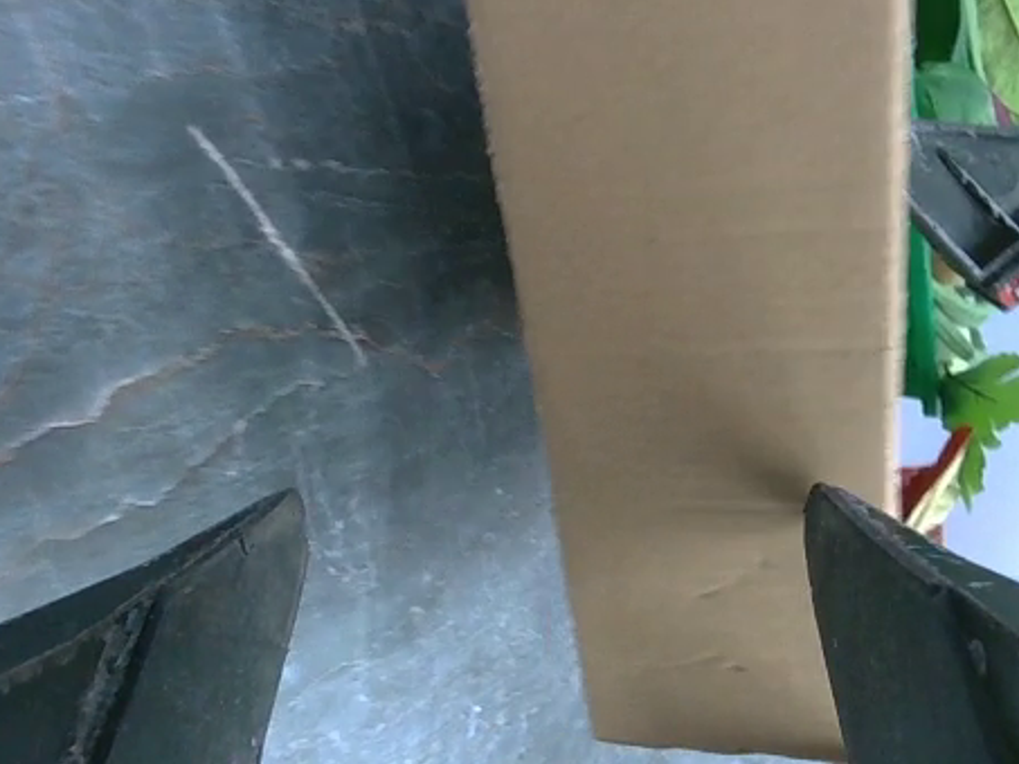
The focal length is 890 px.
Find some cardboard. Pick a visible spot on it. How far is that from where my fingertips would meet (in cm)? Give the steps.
Where the fingertips would meet: pixel (551, 513), depth ≈ 14.9 cm
Cardboard: pixel (689, 19), depth ≈ 13.0 cm
Ahead = object depth - fingertip depth = 13.0 - 14.9 = -1.9 cm
Right of the fingertips ≈ 2.1 cm
Down from the fingertips ≈ -7.5 cm
Total distance = √(ahead² + right² + down²) = √((-1.9)² + 2.1² + (-7.5)²) = 8.0 cm
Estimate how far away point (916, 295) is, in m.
0.55
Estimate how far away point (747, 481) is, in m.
0.16
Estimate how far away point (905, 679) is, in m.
0.11
